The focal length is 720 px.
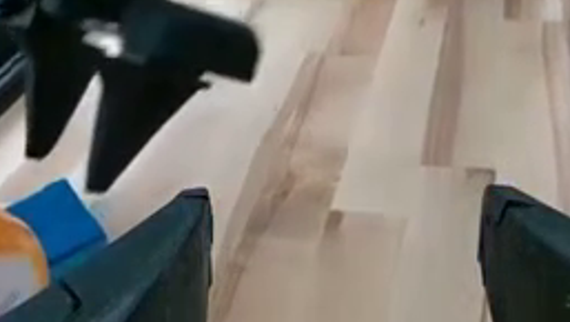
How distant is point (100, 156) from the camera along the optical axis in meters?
0.358

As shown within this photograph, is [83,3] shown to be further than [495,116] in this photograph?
No

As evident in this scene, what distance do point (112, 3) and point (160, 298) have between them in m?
0.278

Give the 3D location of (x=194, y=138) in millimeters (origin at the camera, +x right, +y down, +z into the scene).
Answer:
(-60, -16, 478)

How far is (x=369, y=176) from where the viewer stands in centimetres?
42.2

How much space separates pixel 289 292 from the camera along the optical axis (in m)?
0.360

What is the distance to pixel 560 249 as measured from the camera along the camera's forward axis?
0.083 m

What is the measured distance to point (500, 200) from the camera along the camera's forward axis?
102 mm

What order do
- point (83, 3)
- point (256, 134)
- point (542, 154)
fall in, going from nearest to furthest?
point (83, 3)
point (542, 154)
point (256, 134)

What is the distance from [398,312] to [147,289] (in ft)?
0.915

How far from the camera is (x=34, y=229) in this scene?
40.0 cm

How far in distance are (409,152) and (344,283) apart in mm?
109

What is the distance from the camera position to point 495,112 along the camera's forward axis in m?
0.452

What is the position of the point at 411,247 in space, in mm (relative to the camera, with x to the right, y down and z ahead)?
(64, 43, 371)

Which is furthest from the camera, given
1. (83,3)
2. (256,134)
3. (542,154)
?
(256,134)

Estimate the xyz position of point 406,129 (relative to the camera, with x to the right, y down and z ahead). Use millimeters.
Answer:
(76, -20, 453)

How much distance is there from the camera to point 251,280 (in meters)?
0.369

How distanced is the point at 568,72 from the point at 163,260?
0.450 metres

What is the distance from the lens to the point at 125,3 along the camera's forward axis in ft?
1.090

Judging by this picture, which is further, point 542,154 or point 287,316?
point 542,154

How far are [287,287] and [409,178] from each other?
10.1 centimetres

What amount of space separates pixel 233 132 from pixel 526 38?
22.5cm
